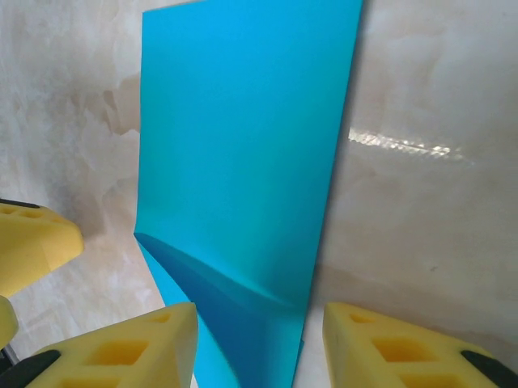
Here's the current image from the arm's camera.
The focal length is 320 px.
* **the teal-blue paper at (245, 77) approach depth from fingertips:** 4.0 cm.
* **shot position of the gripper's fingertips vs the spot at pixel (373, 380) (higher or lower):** Higher.
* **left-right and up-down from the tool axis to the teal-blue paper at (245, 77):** Left 0.5 cm / up 6.3 cm.
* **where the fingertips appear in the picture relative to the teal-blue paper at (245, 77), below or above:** Below.
